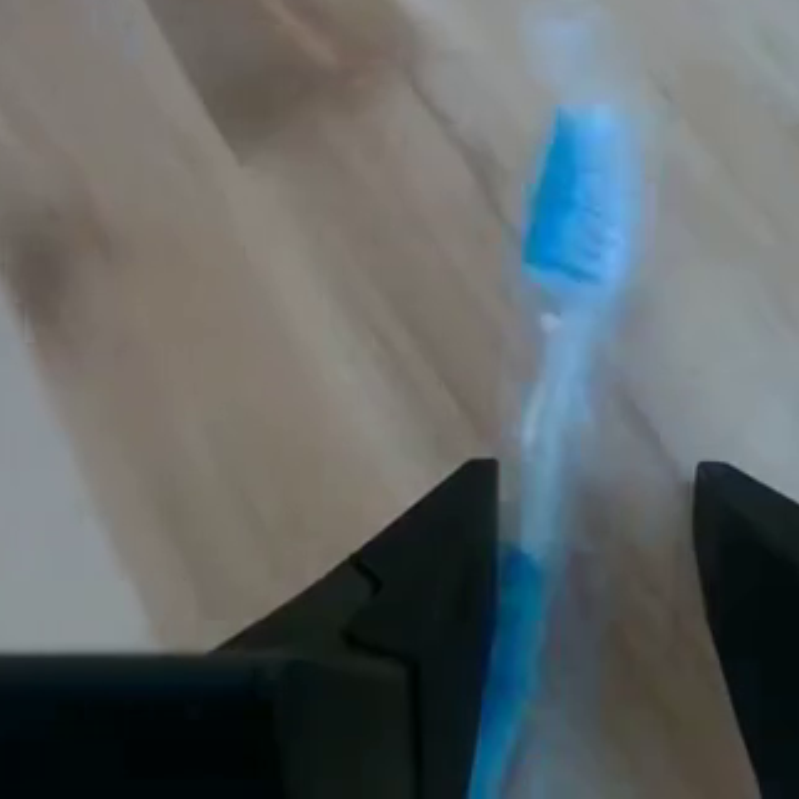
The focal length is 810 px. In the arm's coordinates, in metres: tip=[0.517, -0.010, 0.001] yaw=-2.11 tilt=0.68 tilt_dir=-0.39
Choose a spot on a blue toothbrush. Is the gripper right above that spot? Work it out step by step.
Blue toothbrush: pixel (559, 378)
Going straight down, the gripper lands at: (599, 498)
Gap right in the image: about -0.005 m
Gap up in the image: about 0.018 m
Image right, in the arm's axes = (cos(yaw), sin(yaw)) = (cos(-2.11), sin(-2.11)) = (-0.513, -0.858)
Image up, in the arm's axes = (-sin(yaw), cos(yaw)) = (0.858, -0.513)
Move = gap right * image right + gap up * image up = -0.005 * (-0.513, -0.858) + 0.018 * (0.858, -0.513) = (0.018, -0.005) m
New position = tip + move = (0.517, -0.010) + (0.018, -0.005) = (0.535, -0.015) m
Length of the move = sqrt(0.018^2 + (-0.005)^2) = 0.019 m
Lined up (within 0.02 m)? 0.019 < 0.02, so yes
